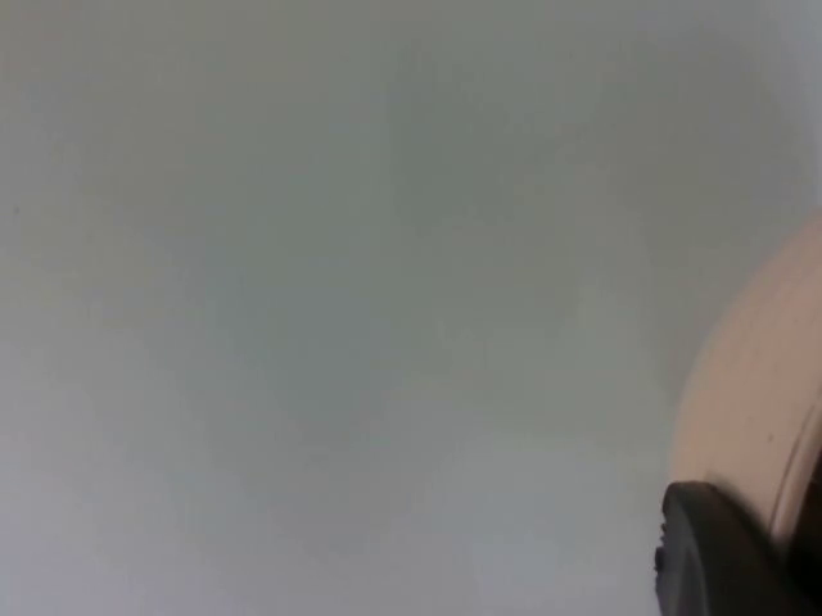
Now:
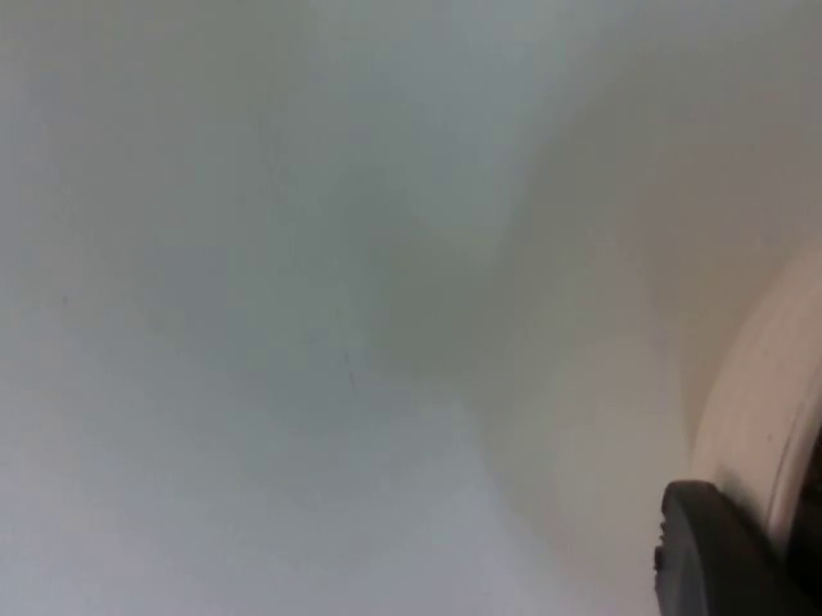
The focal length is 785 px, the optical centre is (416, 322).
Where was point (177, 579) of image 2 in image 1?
[88, 446]
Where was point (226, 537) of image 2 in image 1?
[130, 414]
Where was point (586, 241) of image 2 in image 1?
[420, 209]
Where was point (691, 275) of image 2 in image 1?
[495, 241]
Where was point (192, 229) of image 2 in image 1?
[121, 170]
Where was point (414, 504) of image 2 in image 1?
[281, 400]
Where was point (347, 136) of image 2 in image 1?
[246, 113]
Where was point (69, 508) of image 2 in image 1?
[5, 382]
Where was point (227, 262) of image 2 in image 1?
[147, 198]
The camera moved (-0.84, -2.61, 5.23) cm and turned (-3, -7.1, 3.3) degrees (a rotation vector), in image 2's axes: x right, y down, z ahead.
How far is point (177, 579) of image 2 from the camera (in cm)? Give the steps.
Match in image 1: (88, 446)
Lens distortion: small
Without the rotation = (88, 446) rotated by (3, 7.1, -3.3) degrees = (205, 415)
Shift in y = 415 − 579 = -164 px
Pixels from centre = 415 − 322 = 93 px
Depth = (focal length × move down − pixels from centre × move ahead) / shift = (785 × (-2.61) − 93 × 5.23) / (-164) = (-2048.85 − 486.39) / (-164) = -2535.24 / (-164) = 15.5 cm
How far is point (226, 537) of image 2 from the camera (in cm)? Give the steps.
Match in image 1: (130, 414)
Lens distortion: small
Without the rotation = (130, 414) rotated by (3, 7.1, -3.3) degrees = (241, 383)
Shift in y = 383 − 537 = -154 px
Pixels from centre = 383 − 322 = 61 px
Depth = (focal length × move down − pixels from centre × move ahead) / shift = (785 × (-2.61) − 61 × 5.23) / (-154) = (-2048.85 − 319.03) / (-154) = -2367.88 / (-154) = 15.4 cm
